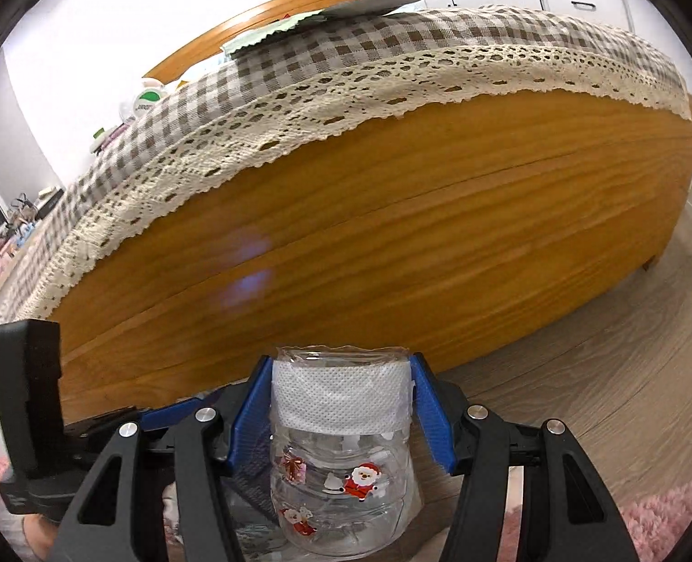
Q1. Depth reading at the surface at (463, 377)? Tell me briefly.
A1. The surface at (463, 377) sits about 40.0 centimetres away.

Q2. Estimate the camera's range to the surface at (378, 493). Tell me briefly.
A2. That's 9.8 centimetres.

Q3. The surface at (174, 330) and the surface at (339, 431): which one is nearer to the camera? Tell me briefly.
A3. It's the surface at (339, 431).

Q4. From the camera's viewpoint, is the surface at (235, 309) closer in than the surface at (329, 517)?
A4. no

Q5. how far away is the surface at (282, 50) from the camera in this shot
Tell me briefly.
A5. The surface at (282, 50) sits about 11.8 centimetres away.

